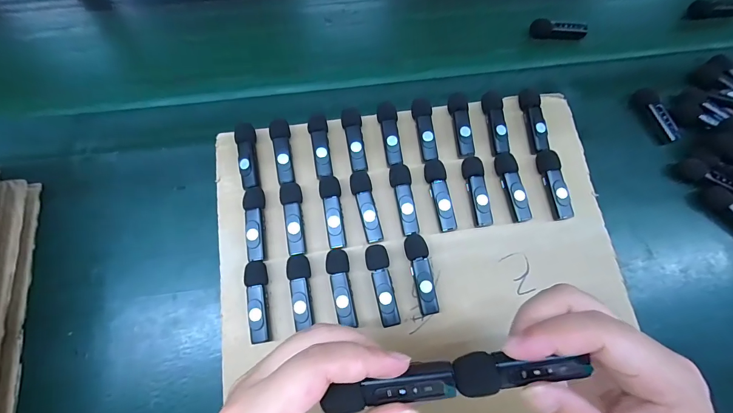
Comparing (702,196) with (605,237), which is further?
(702,196)

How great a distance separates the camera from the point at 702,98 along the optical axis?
0.365m

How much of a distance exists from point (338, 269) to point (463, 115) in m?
0.187

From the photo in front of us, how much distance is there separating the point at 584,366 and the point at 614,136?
0.993ft

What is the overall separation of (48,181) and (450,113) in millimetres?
402

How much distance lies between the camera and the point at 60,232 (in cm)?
32.6

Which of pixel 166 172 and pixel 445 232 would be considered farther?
pixel 166 172

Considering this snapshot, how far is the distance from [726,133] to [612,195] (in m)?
0.117

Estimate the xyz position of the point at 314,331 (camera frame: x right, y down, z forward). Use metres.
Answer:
(-0.027, 0.065, 0.175)

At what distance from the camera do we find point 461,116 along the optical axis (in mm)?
327

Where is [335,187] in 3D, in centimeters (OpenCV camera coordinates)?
(-2.8, -1.7, 30.9)

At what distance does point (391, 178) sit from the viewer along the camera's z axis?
31.3cm

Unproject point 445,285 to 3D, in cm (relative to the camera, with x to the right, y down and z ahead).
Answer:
(6.9, 6.9, 29.6)

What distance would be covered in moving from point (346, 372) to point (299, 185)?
193mm

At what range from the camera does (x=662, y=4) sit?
1.476ft

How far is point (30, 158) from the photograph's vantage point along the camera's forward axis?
1.105 feet

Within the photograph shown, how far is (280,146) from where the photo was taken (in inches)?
12.43

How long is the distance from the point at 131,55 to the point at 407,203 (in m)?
0.737

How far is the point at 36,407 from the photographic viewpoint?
0.289m

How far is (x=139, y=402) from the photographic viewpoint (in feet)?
0.946

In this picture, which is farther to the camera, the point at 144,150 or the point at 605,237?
the point at 144,150
